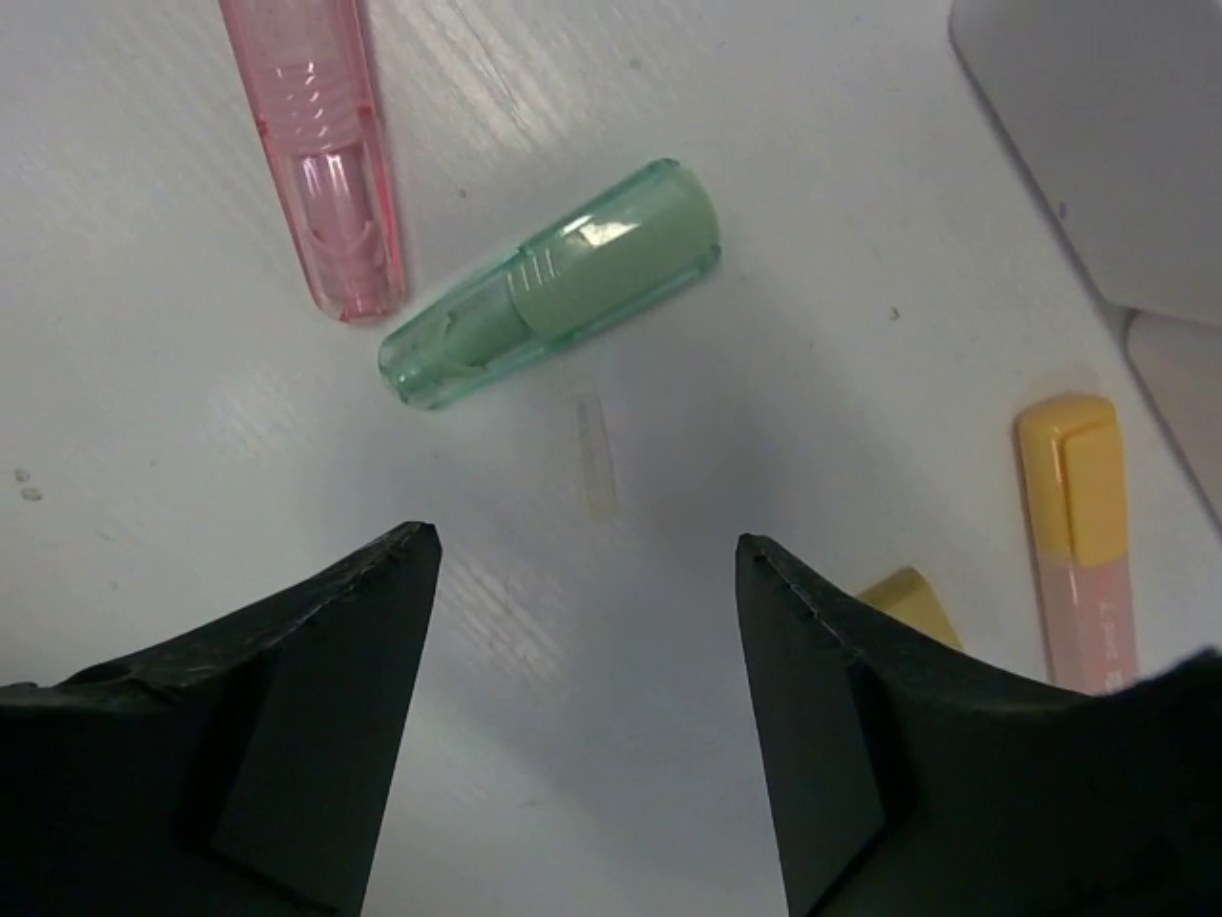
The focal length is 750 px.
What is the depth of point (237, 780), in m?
0.075
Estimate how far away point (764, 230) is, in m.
0.181
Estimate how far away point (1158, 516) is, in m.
0.218
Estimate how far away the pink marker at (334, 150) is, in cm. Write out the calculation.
Actual size ~ 2.4 cm
Edge pixels: (270, 165), (384, 140)
Size in the image = sqrt((384 - 270)**2 + (165 - 140)**2) = 117 px
Distance from the camera = focal length * actual size / size in the image = 750 * 2.4 / 117 = 15.4 cm
